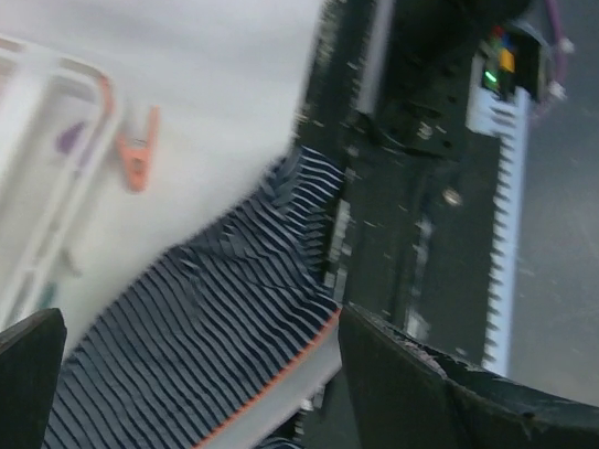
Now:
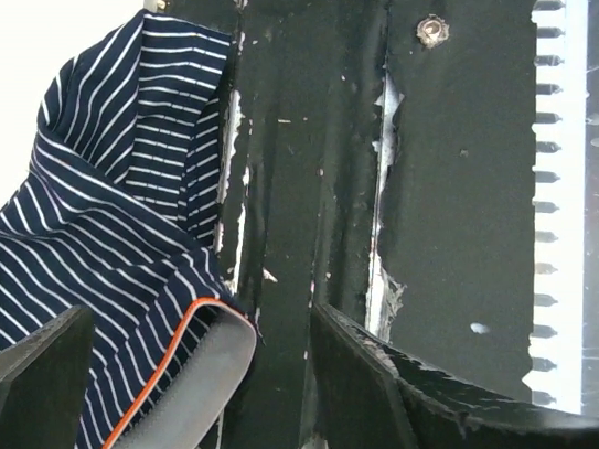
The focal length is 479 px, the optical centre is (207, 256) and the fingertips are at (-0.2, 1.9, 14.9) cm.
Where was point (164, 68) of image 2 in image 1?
[309, 179]
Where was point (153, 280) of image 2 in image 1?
[299, 299]
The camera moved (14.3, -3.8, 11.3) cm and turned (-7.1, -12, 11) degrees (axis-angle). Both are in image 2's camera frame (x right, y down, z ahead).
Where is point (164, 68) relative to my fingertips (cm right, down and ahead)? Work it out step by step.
In image 1: (309, 179)
Lens distortion: small
With the camera's turn undone = (309, 179) rotated by (7.1, 12, -11) degrees = (400, 79)
Shift in x = 400 - 164 = 236 px
Pixels from centre = 400 - 207 = 193 px
Depth = (focal length * move right - pixels from centre * move ahead) / shift = (479 * 14.3 - 193 * 11.3) / 236 = (6849.7 - 2180.9) / 236 = 4668.8 / 236 = 19.8 cm
Right of the camera = (x - centre x) * depth / focal length = (164 - 207) * 19.8 / 479 = -1.8 cm
Down from the camera = (y - centre y) * depth / focal length = (68 - 256) * 19.8 / 479 = -7.8 cm
Offset = (right, down, depth) - fingertips = (-1.8, -7.8, 19.8) - (-0.2, 1.9, 14.9) = (-1.6, -9.7, 4.9) cm
If I closed now, would that point be between the fingertips? no
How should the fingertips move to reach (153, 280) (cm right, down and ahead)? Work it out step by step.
In image 1: (299, 299)
Lens distortion: small
With the camera's turn undone = (299, 299) rotated by (7.1, 12, -11) degrees = (410, 211)
Shift in x = 410 - 153 = 257 px
Pixels from centre = 410 - 207 = 203 px
Depth = (focal length * move right - pixels from centre * move ahead) / shift = (479 * 14.3 - 203 * 11.3) / 257 = (6849.7 - 2293.9) / 257 = 4555.8 / 257 = 17.7 cm
Right of the camera = (x - centre x) * depth / focal length = (153 - 207) * 17.7 / 479 = -2.0 cm
Down from the camera = (y - centre y) * depth / focal length = (280 - 256) * 17.7 / 479 = 0.9 cm
Offset = (right, down, depth) - fingertips = (-2.0, 0.9, 17.7) - (-0.2, 1.9, 14.9) = (-1.8, -1.0, 2.8) cm
If I closed now, would that point be between the fingertips? no
